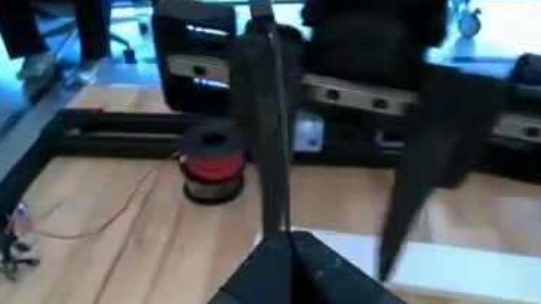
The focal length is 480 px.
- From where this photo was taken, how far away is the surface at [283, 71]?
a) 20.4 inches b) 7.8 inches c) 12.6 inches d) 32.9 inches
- b
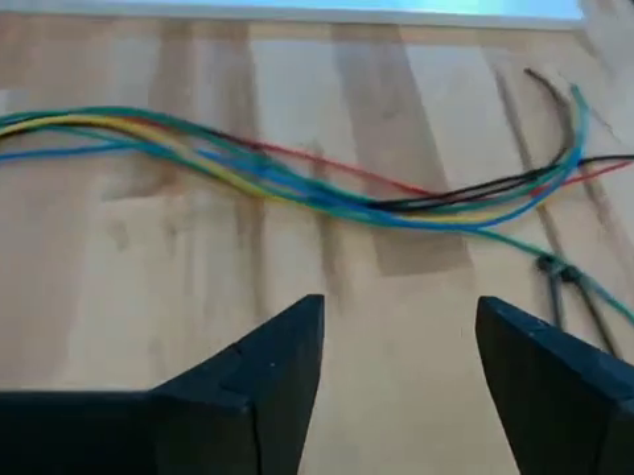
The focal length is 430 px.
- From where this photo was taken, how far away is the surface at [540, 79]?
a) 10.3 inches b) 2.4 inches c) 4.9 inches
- a
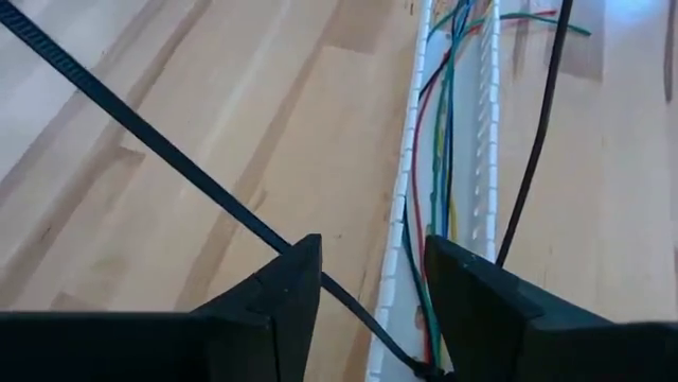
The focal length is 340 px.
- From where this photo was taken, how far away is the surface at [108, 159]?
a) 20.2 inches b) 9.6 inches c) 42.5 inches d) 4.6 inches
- b
